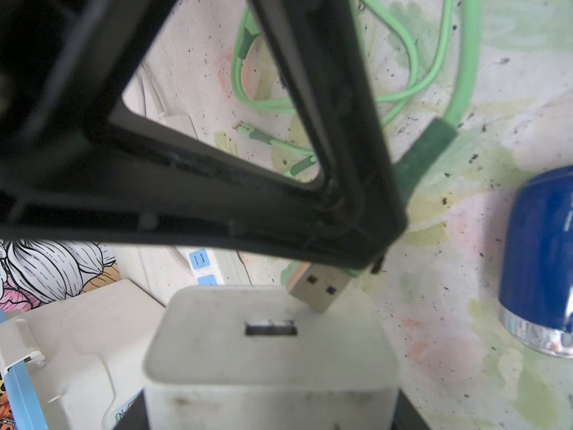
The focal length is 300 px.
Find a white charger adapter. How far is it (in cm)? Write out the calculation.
Location: (271, 364)
Edges: (146, 381), (398, 381)
Size in the image = 398 - 146 = 252 px
Real size: about 5.2 cm
Depth = focal length * real size / size in the image = 300 * 5.2 / 252 = 6.2 cm
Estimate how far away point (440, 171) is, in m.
0.156
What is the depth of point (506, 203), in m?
0.141
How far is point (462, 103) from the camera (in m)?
0.143
